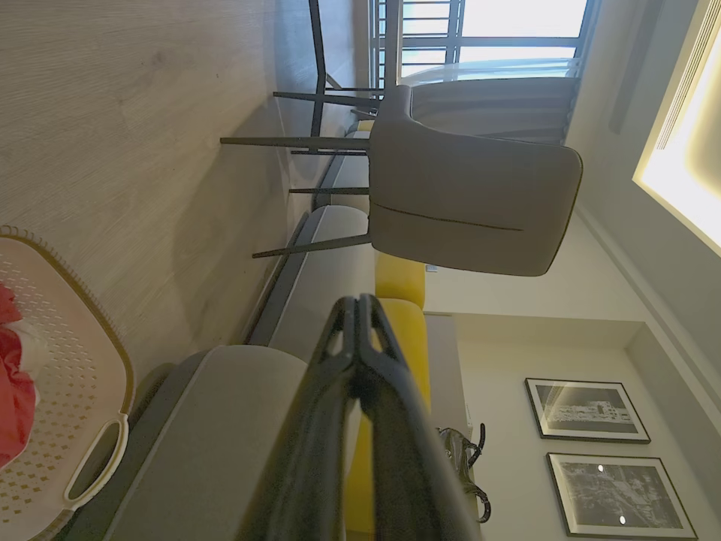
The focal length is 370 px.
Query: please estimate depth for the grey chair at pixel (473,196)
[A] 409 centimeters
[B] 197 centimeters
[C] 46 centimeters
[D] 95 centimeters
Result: D
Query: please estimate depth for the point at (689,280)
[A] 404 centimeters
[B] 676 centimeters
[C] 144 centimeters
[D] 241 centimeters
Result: D
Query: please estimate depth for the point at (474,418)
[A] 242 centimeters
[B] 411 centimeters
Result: A
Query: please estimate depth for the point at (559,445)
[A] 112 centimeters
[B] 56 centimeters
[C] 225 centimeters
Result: C
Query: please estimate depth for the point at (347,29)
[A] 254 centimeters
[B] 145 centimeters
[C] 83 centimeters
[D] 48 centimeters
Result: A
